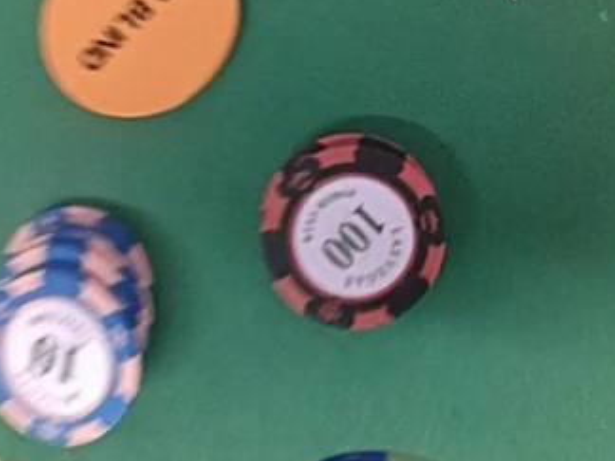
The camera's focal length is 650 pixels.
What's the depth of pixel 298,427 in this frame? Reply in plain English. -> Its depth is about 6.0in.
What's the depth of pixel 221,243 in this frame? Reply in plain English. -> Its depth is about 5.9in.
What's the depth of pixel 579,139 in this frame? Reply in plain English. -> Its depth is about 5.8in.
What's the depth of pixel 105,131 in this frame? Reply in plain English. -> Its depth is about 5.9in.
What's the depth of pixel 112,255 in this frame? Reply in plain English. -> Its depth is about 5.6in.
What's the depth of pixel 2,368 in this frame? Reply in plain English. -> Its depth is about 5.4in.
